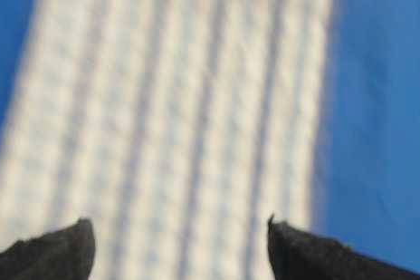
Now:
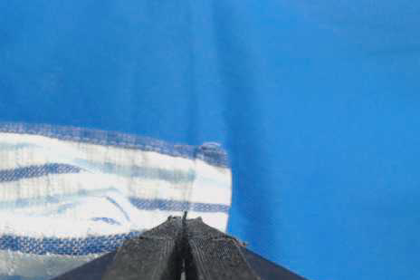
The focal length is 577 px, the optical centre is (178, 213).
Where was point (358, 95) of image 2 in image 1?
out of view
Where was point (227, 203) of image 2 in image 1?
out of view
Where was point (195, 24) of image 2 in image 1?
out of view
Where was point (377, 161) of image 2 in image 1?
out of view
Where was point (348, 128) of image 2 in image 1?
out of view
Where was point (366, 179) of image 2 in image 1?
out of view
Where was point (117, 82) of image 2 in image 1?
out of view
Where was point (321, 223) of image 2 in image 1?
out of view
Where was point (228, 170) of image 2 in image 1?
out of view
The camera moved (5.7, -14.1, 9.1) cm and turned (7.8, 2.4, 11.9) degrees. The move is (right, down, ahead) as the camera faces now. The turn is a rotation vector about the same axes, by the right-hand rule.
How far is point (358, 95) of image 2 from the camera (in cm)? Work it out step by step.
Same point in image 1: out of view, so can't triangulate
Depth by eye ≈ 27.9 cm
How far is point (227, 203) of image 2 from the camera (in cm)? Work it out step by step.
Same point in image 1: out of view, so can't triangulate
Depth by eye ≈ 24.4 cm
